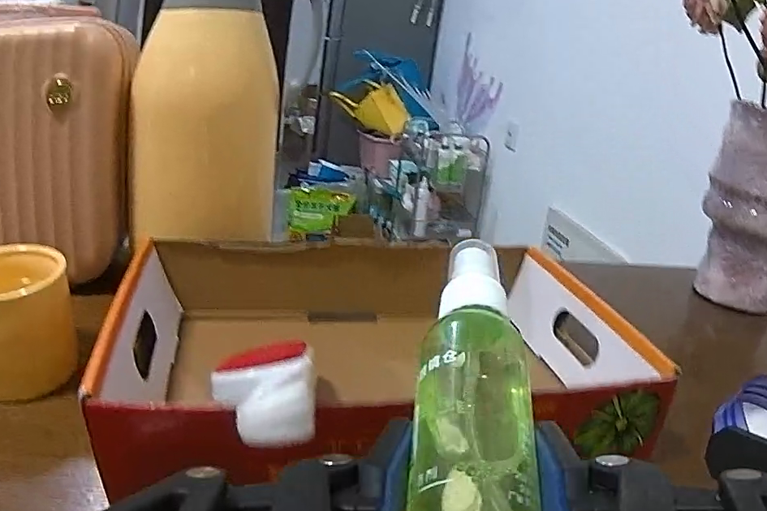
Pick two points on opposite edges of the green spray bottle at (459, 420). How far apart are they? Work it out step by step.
Physical size ≈ 2.8 cm
Edges: (413, 420), (533, 420)
Apparent size = 533 − 413 = 120 px
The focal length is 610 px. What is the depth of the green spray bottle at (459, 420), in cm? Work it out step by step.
Depth = focal length × physical size / apparent size = 610 × 2.8 / 120 = 14.2 cm
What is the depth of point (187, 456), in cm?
25.8
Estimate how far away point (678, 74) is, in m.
1.16
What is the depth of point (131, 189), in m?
0.46
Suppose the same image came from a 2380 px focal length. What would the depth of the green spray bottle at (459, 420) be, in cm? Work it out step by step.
Depth = focal length × physical size / apparent size = 2380 × 2.8 / 120 = 55.5 cm
